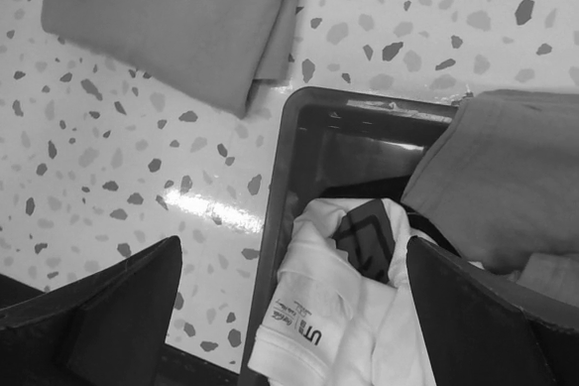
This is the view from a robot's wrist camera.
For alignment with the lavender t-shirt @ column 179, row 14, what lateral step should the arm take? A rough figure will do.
left 11 cm
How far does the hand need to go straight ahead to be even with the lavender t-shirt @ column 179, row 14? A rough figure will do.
approx. 28 cm
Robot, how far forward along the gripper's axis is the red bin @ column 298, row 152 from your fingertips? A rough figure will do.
approx. 13 cm
